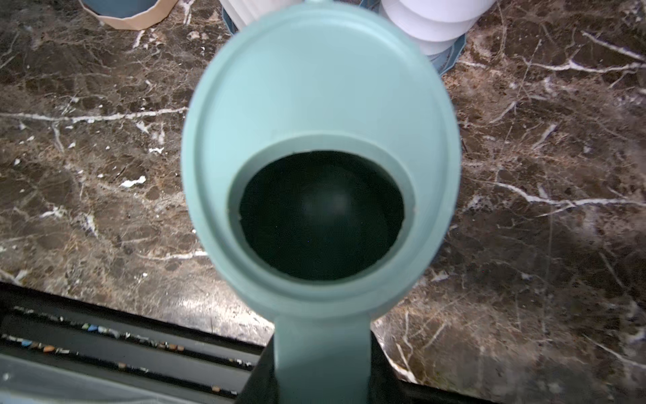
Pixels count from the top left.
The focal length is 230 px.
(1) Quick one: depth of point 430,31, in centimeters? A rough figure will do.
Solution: Roughly 23 cm.
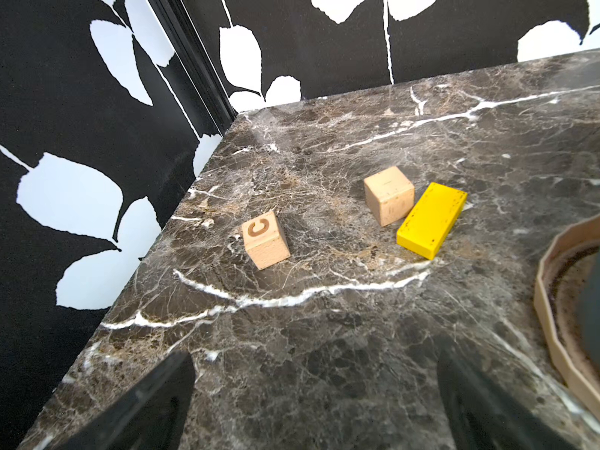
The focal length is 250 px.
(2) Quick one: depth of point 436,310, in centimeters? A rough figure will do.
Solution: Roughly 16 cm.
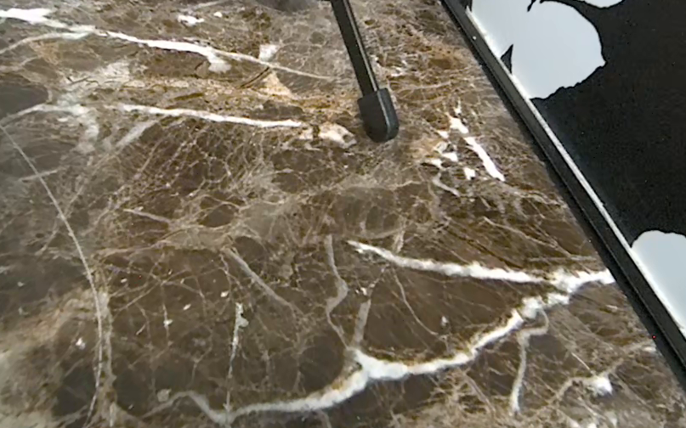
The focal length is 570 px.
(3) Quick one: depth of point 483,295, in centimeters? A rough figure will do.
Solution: Roughly 24 cm.
